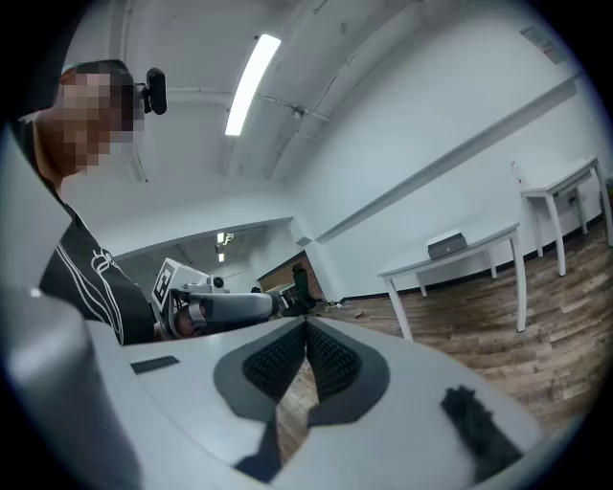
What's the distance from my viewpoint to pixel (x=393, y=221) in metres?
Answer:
Roughly 1.82 m from the viewpoint.
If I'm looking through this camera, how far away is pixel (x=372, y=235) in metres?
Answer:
It's roughly 2.15 m from the lens.
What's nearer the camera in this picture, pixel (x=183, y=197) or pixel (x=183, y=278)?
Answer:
The closer one is pixel (x=183, y=278).
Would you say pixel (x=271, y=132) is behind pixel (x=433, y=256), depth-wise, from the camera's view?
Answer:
Yes
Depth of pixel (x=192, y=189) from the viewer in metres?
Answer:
Estimated at 2.12 m.
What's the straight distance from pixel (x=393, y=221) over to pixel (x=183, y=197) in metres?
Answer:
Approximately 3.41 m.
